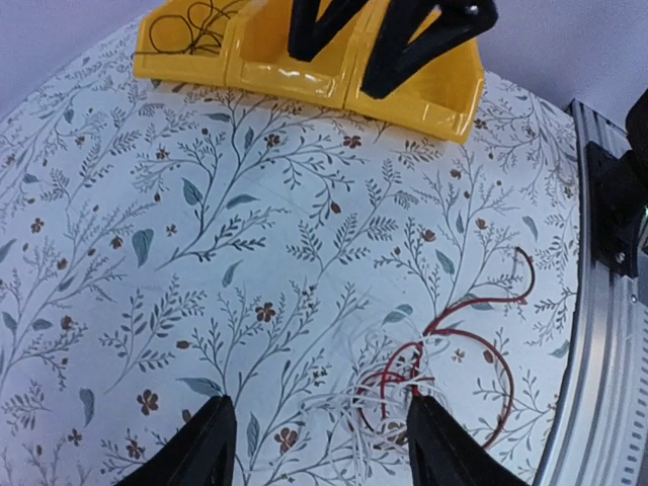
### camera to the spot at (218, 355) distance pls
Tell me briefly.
216 millimetres, roughly.

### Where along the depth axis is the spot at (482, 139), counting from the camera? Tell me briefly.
The spot at (482, 139) sits about 342 millimetres away.

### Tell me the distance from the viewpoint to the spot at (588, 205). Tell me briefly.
312 millimetres from the camera.

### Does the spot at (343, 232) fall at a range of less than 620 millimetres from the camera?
yep

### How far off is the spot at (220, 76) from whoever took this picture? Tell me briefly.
Estimated at 307 millimetres.

